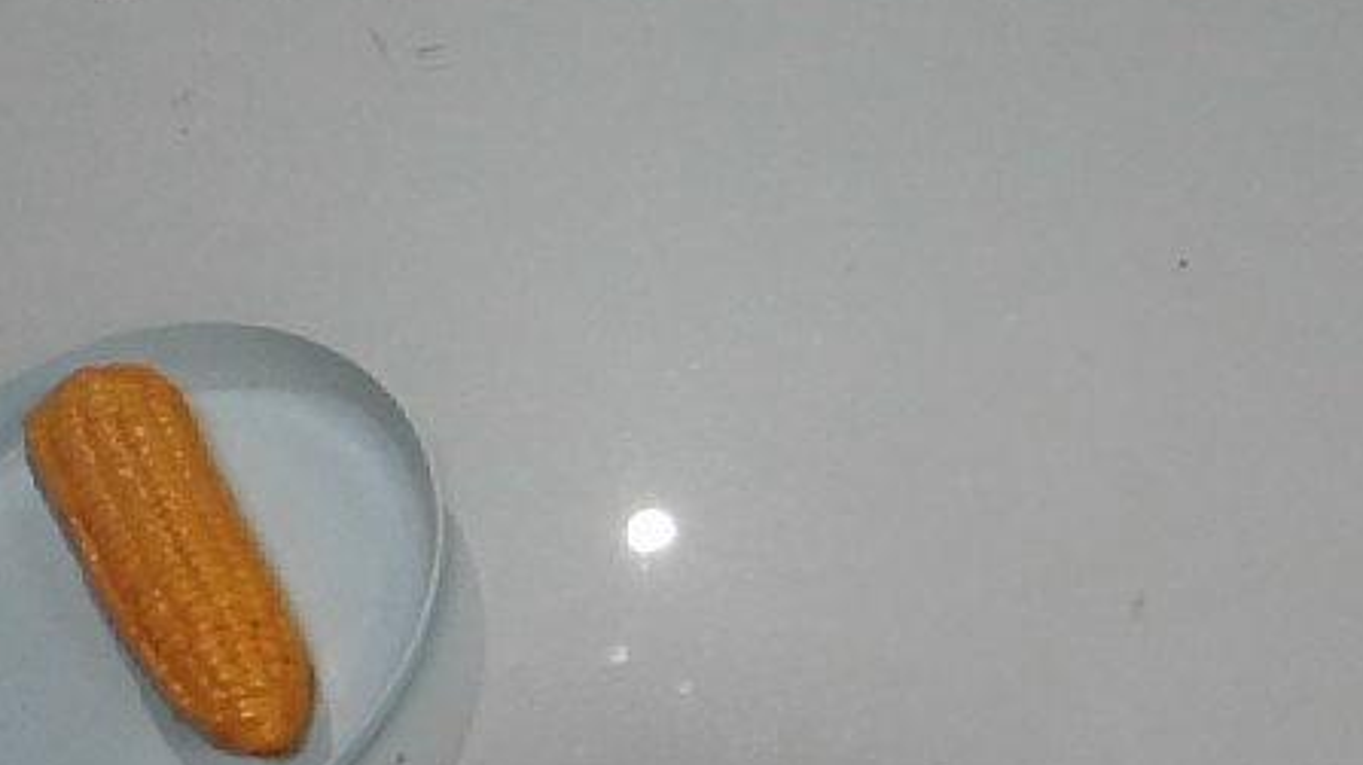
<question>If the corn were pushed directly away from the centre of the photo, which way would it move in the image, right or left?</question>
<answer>Left.</answer>
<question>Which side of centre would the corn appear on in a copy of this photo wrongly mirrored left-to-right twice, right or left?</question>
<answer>Left.</answer>
